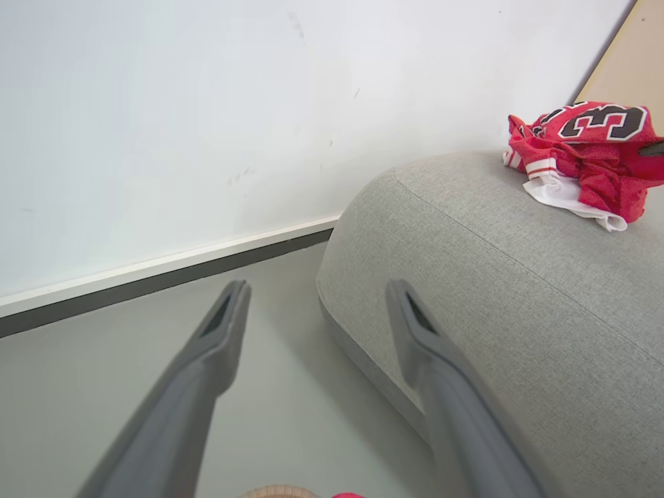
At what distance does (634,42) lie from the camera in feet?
3.449

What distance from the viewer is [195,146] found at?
0.476 meters

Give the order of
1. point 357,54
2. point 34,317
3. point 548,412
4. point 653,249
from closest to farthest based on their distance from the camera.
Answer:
point 548,412 < point 653,249 < point 34,317 < point 357,54

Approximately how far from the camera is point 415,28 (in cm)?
62.2

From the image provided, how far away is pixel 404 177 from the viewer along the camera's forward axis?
17.05 inches

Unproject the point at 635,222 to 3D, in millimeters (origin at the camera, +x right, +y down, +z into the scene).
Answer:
(354, -31, 405)

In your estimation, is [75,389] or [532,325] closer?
[532,325]

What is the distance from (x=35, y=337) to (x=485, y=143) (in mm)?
1234

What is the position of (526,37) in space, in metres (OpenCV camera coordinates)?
(0.489, -0.536, 0.884)

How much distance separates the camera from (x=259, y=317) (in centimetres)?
60.1

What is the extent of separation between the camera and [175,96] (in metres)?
0.417

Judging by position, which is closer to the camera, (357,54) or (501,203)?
(501,203)

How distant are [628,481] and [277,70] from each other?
0.601 meters

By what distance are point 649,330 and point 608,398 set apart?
0.068 m

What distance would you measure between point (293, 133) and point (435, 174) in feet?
0.879

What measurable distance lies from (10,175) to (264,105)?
0.333 m

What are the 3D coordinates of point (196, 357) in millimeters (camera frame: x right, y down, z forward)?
(-30, 24, 73)

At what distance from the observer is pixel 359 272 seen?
1.461 feet

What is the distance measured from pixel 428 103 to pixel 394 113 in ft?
0.355

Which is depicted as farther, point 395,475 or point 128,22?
point 395,475

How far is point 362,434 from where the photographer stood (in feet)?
1.592

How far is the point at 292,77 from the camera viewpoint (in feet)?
1.691

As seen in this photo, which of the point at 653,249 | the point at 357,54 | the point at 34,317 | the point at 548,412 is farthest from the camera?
the point at 357,54
